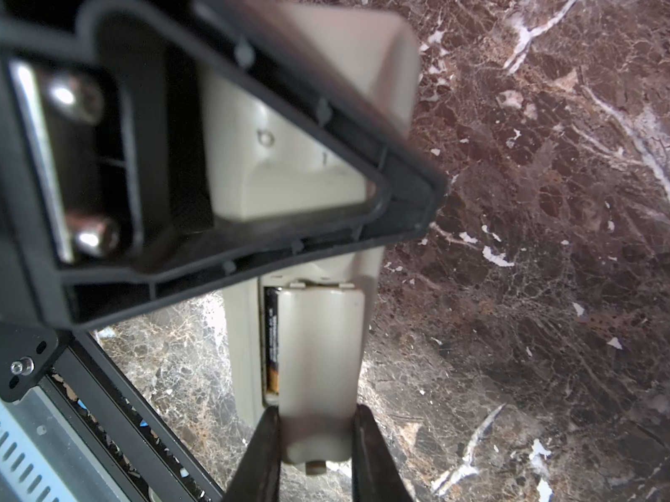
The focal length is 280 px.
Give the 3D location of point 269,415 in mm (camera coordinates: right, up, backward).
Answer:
(-20, -46, -81)

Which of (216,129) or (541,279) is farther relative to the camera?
(541,279)

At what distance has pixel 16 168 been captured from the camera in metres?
0.04

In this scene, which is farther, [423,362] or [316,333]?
[423,362]

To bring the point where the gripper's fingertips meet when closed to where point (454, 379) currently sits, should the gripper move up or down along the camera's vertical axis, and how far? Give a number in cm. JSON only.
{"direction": "down", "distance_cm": 2.8}

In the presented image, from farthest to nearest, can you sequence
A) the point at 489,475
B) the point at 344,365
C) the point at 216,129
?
the point at 489,475, the point at 344,365, the point at 216,129

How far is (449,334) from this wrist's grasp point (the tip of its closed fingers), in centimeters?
13.5

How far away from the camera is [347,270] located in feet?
0.25

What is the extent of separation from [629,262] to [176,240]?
259mm

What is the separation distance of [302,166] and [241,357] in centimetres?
6.2

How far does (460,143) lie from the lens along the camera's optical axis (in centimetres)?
20.5

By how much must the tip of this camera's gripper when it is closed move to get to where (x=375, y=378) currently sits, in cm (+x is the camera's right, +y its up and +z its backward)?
(3.6, -3.0, -10.4)

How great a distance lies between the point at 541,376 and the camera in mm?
192

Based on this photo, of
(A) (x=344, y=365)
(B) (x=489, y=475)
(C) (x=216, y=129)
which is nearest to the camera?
(C) (x=216, y=129)

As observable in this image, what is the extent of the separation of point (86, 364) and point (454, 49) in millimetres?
359

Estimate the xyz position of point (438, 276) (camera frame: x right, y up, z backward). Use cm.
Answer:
(7.0, -1.7, -20.0)

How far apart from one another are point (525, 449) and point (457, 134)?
0.20 meters

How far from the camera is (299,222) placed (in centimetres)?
6.3

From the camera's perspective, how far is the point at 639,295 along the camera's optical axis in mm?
193

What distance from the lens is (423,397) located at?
0.19m

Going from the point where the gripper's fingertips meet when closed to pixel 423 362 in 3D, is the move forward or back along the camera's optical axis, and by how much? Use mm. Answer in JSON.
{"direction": "forward", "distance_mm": 104}

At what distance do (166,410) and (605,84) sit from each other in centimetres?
37.4

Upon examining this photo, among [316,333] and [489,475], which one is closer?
[316,333]

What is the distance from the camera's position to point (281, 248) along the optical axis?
6.3 cm

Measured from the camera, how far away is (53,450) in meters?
0.20

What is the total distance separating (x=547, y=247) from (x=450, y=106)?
0.11 metres

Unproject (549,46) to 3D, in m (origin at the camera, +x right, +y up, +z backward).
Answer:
(0.143, 0.129, -0.207)
